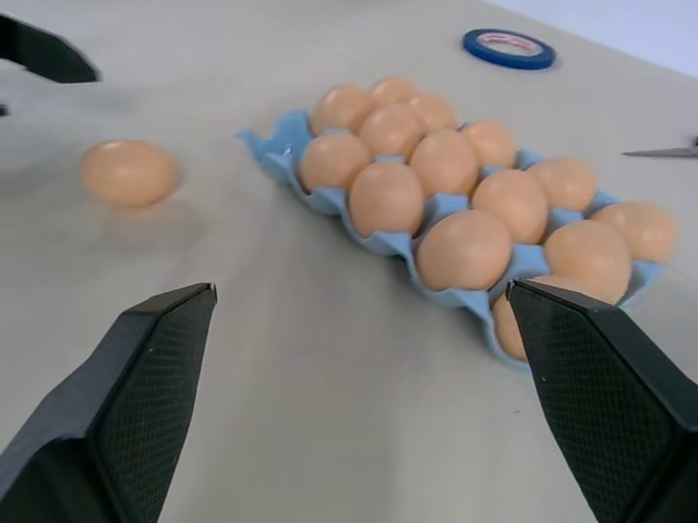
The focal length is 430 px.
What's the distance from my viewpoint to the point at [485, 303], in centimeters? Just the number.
19.7
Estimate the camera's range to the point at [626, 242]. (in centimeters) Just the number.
23.0
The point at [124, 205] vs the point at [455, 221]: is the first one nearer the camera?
no
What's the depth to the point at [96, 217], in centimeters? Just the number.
25.9
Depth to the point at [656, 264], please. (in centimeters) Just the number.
22.7
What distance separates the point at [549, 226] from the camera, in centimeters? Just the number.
23.7
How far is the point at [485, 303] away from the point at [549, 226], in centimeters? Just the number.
7.4
